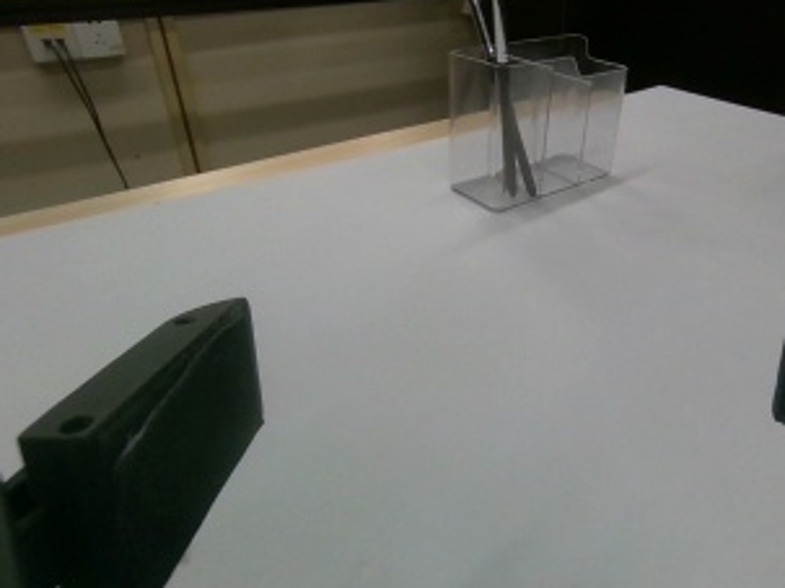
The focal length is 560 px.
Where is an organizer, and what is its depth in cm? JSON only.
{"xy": [534, 107], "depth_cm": 37.4}
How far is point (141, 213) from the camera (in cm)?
39.1
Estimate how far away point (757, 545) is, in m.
0.188
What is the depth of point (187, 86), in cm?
137.4
